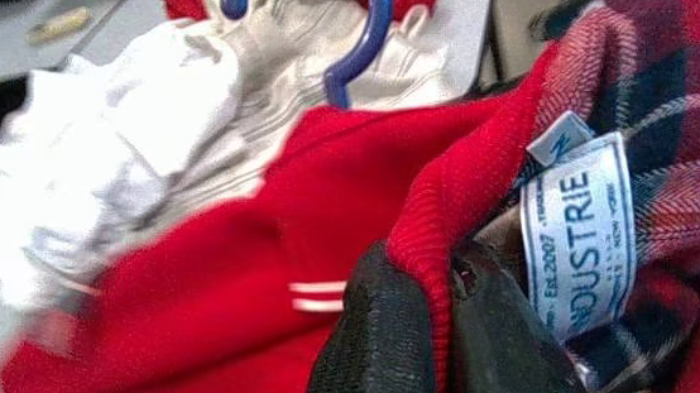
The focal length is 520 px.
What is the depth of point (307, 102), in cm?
46.3
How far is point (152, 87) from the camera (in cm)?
44.2
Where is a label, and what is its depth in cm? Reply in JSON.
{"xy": [579, 238], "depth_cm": 8.6}
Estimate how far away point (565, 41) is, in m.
0.092
